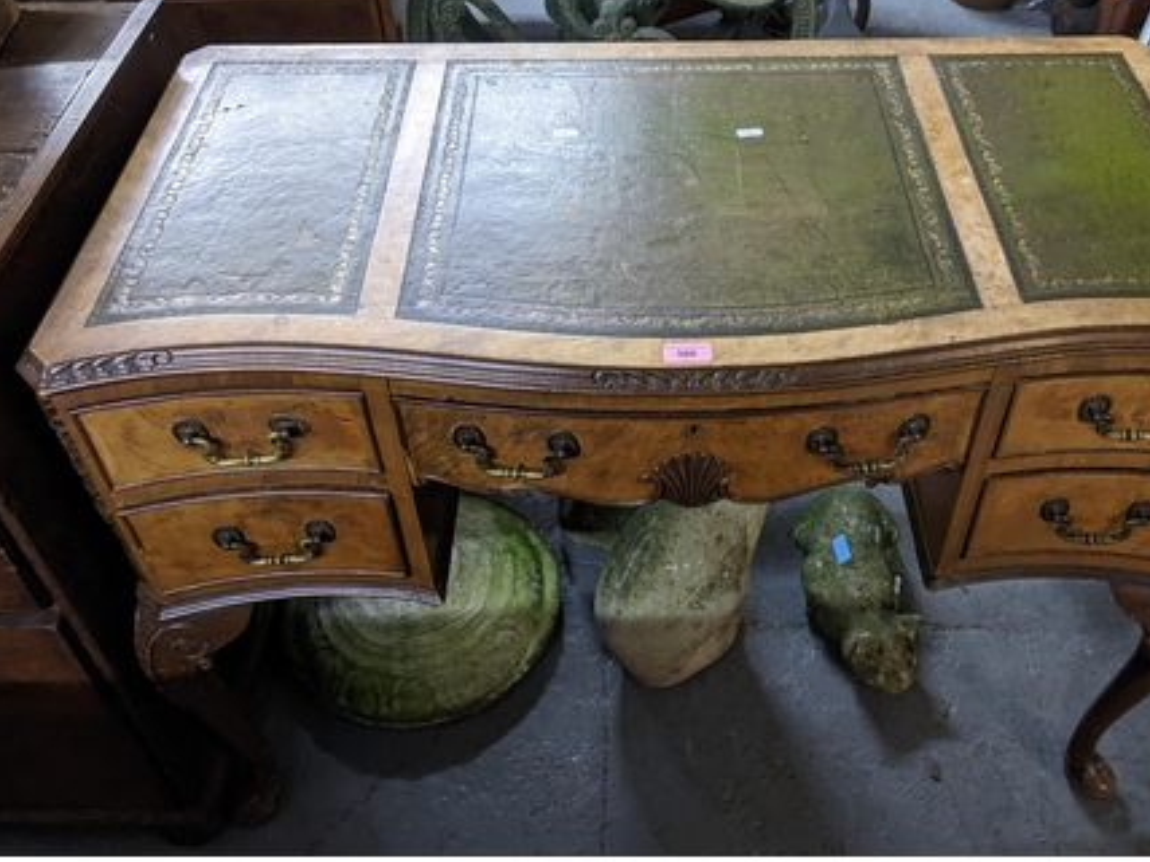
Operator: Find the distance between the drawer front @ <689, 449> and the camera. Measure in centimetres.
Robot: around 146.0 centimetres
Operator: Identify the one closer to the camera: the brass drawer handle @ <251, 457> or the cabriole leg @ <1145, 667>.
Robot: the brass drawer handle
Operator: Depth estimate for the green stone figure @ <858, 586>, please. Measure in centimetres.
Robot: around 197.6 centimetres
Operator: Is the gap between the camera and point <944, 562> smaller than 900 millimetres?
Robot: no
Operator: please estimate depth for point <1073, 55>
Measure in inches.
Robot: around 66.8 inches
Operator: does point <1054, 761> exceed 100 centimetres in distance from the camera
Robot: yes
